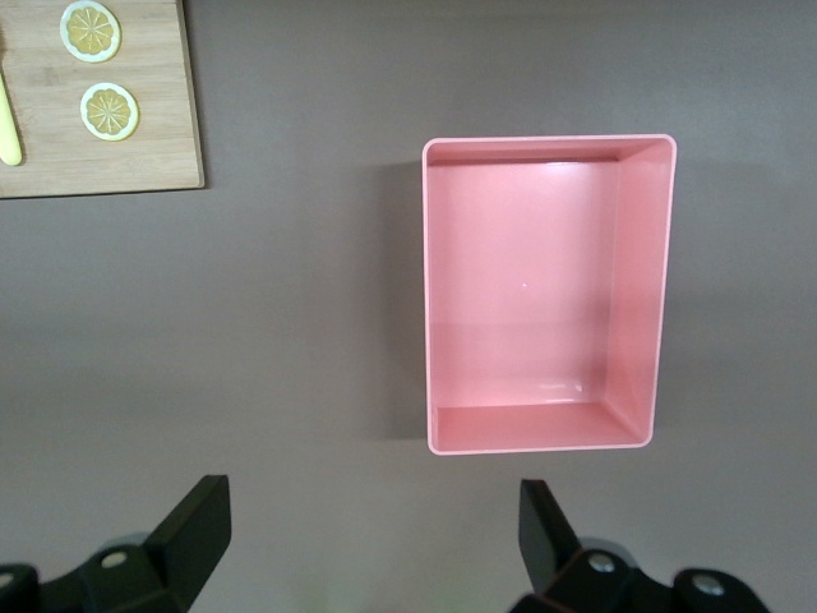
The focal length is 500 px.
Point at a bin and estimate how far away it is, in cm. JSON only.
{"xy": [645, 281], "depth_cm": 52.2}
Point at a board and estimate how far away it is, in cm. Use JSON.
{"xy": [128, 166], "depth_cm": 54.2}
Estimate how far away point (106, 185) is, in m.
0.546
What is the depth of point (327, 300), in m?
0.588
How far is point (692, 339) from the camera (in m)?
0.607
